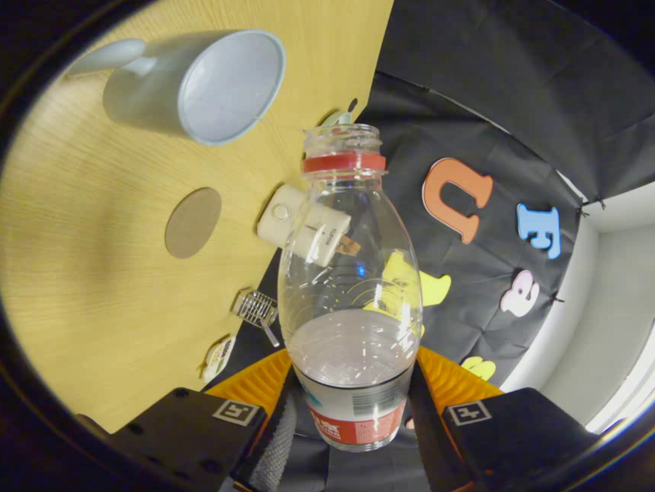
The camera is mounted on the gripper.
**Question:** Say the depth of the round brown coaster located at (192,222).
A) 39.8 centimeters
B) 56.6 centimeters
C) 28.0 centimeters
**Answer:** C

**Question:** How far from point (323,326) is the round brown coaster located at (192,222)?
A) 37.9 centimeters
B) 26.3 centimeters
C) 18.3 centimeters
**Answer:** B

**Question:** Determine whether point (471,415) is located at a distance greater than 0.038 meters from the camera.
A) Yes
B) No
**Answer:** A

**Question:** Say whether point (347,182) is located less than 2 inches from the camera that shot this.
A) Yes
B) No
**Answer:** B

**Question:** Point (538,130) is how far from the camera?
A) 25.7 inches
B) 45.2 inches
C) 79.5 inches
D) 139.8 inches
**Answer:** A

